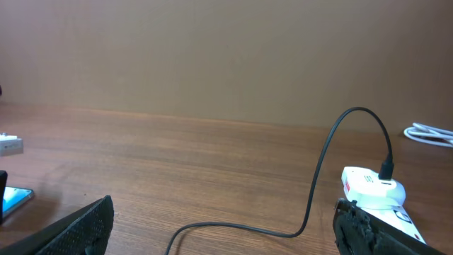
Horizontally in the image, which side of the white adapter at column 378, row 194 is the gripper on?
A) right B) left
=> B
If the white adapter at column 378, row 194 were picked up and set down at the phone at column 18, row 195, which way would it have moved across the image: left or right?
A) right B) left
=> B
